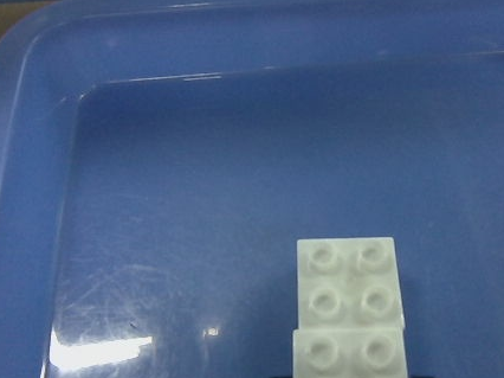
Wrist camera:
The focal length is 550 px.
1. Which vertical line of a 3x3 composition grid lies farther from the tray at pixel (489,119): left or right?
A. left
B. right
A.
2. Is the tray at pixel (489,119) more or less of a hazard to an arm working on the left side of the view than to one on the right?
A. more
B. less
B.
